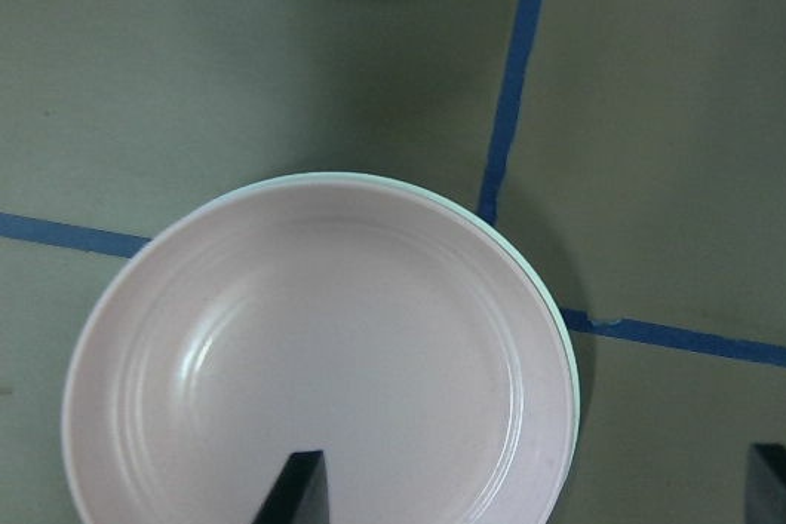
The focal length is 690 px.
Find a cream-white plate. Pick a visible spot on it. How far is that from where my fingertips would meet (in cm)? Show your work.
Where the fingertips would meet: pixel (531, 463), depth ≈ 16.0 cm
Cream-white plate: pixel (347, 316), depth ≈ 30.0 cm
Ahead = object depth − fingertip depth = 30.0 − 16.0 = 14.0 cm
Right of the fingertips ≈ -7.0 cm
Down from the fingertips ≈ -1.4 cm
Straight-line distance = √(ahead² + right² + down²) = √(14.0² + (-7.0)² + (-1.4)²) = 15.7 cm
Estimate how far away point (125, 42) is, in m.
0.28
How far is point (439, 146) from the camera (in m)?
0.30
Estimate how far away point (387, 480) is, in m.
0.32
